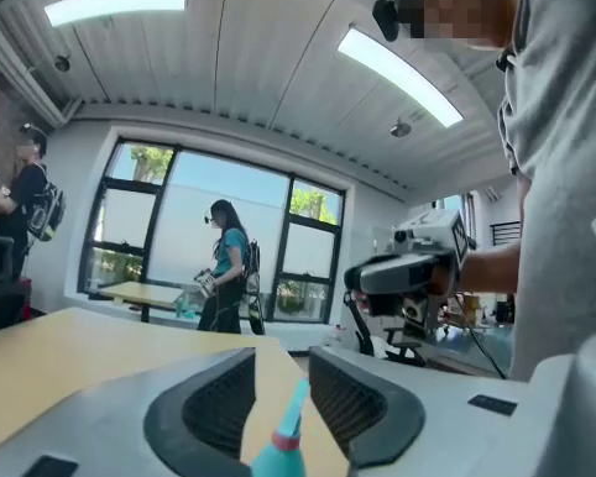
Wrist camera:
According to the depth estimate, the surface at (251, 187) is 2.5 meters from the camera.
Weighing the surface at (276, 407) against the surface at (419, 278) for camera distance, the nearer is the surface at (419, 278).
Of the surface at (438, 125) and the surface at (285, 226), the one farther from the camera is the surface at (285, 226).
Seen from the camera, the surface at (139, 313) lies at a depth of 1.5 meters.
